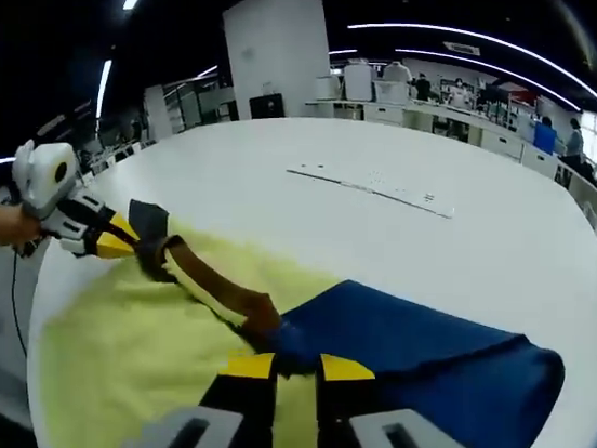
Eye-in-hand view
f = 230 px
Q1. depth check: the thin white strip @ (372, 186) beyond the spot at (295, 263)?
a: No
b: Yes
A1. b

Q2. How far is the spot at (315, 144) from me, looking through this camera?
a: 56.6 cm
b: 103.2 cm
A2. a

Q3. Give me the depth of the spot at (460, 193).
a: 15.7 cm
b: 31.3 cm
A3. b

